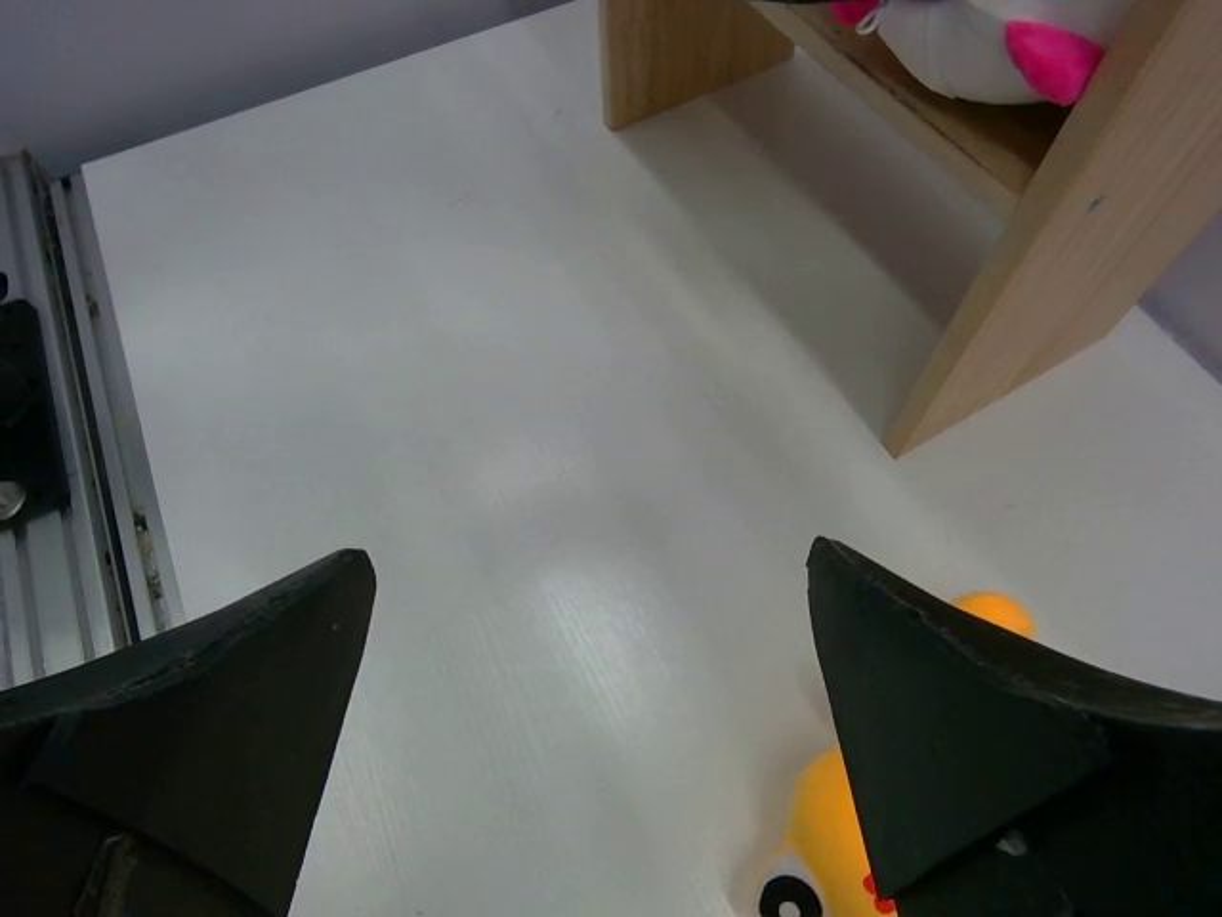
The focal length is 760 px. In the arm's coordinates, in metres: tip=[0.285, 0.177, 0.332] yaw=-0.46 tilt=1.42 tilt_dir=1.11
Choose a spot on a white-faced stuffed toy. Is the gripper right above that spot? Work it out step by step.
White-faced stuffed toy: pixel (1003, 52)
Where the gripper would land: (607, 791)
Error right in the image ≈ 0.156 m
Error up in the image ≈ 0.220 m
Image right, in the arm's axes = (cos(yaw), sin(yaw)) = (cos(-0.46), sin(-0.46)) = (0.896, -0.444)
Image up, in the arm's axes = (-sin(yaw), cos(yaw)) = (0.444, 0.896)
Move = error right · image right + error up · image up = 0.156 · (0.896, -0.444) + 0.220 · (0.444, 0.896) = (0.237, 0.128) m
New position = tip + move = (0.285, 0.177) + (0.237, 0.128) = (0.522, 0.305) m
Length of the move = √(0.237² + 0.128²) = 0.269 m
Lined up (within 0.02 m)? 0.269 ≥ 0.02, so no
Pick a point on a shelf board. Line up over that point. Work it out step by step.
Shelf board: pixel (990, 144)
Where the gripper would land: (607, 791)
Error right in the image ≈ 0.175 m
Error up in the image ≈ 0.233 m
Image right, in the arm's axes = (cos(yaw), sin(yaw)) = (cos(-0.46), sin(-0.46)) = (0.896, -0.444)
Image up, in the arm's axes = (-sin(yaw), cos(yaw)) = (0.444, 0.896)
Move = error right · image right + error up · image up = 0.175 · (0.896, -0.444) + 0.233 · (0.444, 0.896) = (0.260, 0.131) m
New position = tip + move = (0.285, 0.177) + (0.260, 0.131) = (0.545, 0.308) m
Length of the move = √(0.260² + 0.131²) = 0.291 m
Lined up before the move (within 0.02 m)? 0.291 ≥ 0.02, so no
